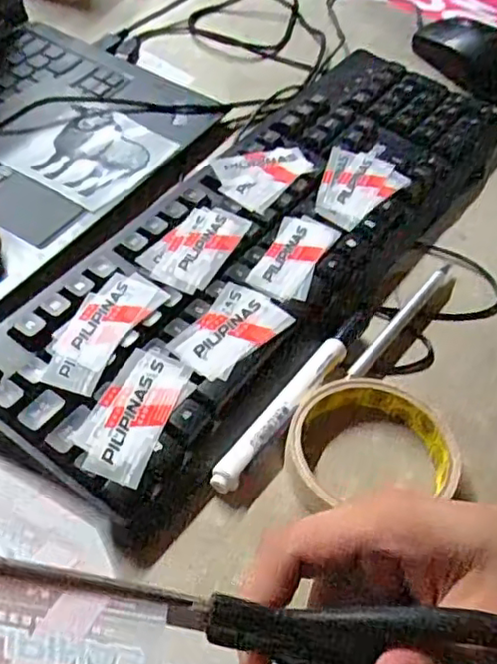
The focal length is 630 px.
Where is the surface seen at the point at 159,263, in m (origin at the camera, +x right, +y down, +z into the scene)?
(-0.056, -0.037, 0.383)

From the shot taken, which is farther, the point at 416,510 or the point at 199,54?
the point at 199,54

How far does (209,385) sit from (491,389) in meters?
0.17

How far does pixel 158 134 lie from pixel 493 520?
38.4 cm

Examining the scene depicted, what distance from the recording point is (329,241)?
0.42 metres

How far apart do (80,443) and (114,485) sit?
2.8 centimetres

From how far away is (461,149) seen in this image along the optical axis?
513mm

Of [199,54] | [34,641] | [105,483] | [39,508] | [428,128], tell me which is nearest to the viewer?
[34,641]

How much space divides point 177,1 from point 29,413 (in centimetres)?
50.9

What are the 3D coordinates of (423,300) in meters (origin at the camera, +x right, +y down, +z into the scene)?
(0.110, -0.016, 0.428)

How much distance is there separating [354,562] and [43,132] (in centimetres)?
41.0

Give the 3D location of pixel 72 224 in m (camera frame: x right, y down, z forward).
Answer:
(-0.119, -0.067, 0.421)

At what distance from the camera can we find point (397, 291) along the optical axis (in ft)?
1.43

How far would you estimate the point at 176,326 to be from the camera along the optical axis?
14.00 inches

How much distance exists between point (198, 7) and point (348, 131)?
0.839 ft

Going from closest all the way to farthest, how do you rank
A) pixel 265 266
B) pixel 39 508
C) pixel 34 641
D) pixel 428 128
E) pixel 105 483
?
pixel 34 641, pixel 39 508, pixel 105 483, pixel 265 266, pixel 428 128

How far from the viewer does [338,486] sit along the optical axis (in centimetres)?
33.4

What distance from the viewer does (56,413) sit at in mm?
307

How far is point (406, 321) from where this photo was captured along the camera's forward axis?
0.42m

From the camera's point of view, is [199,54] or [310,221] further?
[199,54]

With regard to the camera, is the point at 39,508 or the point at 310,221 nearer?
the point at 39,508

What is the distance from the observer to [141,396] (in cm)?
32.2

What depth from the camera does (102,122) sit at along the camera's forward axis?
19.99 inches
